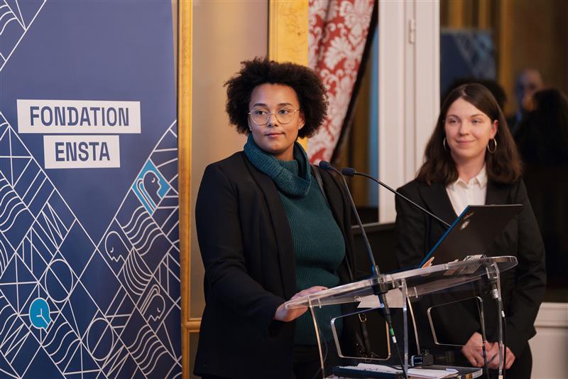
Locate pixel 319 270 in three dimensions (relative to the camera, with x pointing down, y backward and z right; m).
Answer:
(0.28, -4.85, 0.12)

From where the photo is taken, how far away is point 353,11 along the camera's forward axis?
807 cm

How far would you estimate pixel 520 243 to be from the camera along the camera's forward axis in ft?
20.2

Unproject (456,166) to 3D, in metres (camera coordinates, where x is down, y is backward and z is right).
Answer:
(-0.10, -6.38, 0.77)

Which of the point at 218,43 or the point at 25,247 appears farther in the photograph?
the point at 218,43

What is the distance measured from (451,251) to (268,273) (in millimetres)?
773

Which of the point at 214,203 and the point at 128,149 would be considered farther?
the point at 128,149

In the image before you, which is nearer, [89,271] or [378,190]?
[89,271]

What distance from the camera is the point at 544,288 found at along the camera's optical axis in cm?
611

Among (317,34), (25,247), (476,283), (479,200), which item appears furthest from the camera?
(317,34)

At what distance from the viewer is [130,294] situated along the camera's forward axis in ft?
18.5

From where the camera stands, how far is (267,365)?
4504mm

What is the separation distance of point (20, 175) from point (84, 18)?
666 millimetres

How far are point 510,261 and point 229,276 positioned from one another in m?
0.85

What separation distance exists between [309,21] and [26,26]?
2812 mm

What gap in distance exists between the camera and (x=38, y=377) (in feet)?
17.3

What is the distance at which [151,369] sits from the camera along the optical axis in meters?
5.65

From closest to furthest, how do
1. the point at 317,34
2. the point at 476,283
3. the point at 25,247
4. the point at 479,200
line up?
1. the point at 476,283
2. the point at 25,247
3. the point at 479,200
4. the point at 317,34

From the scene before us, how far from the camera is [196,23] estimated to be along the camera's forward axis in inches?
253

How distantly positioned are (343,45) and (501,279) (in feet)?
7.90

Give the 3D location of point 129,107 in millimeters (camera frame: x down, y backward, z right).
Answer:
(-323, -5637, -611)

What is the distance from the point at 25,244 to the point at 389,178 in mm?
3329

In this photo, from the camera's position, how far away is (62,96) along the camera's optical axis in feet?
17.8
